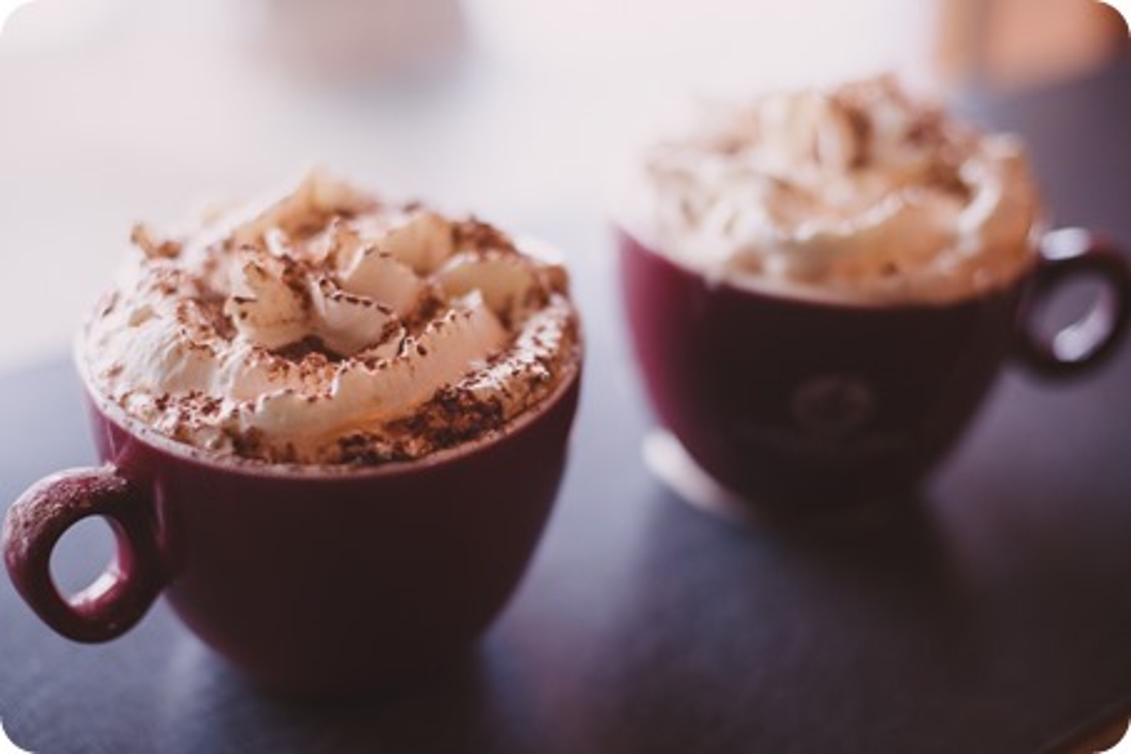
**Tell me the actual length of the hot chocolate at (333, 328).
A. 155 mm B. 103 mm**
B

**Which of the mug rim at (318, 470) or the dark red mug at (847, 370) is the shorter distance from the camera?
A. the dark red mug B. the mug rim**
B

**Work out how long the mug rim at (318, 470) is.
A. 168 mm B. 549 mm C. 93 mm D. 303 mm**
C

